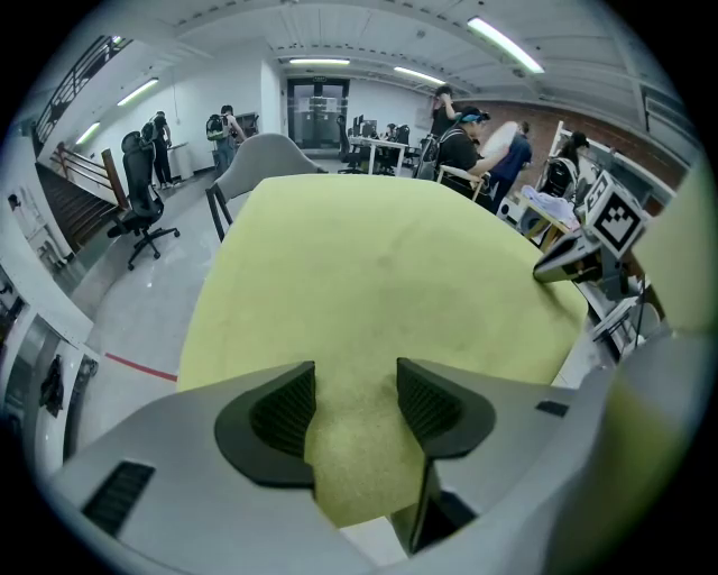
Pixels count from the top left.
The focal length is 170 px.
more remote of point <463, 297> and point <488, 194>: point <488, 194>
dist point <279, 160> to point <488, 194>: 63.9 in
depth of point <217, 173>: 88.4 in
